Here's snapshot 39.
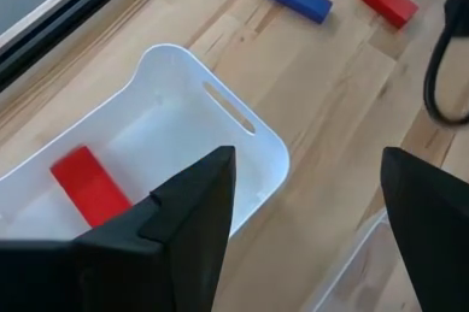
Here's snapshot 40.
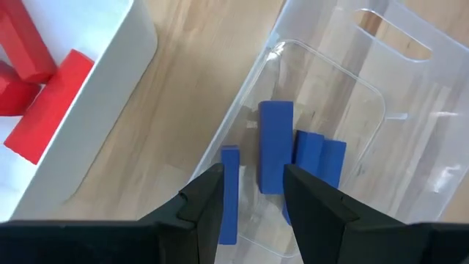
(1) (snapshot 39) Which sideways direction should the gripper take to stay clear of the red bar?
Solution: Right
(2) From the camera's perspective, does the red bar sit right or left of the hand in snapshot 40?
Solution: Left
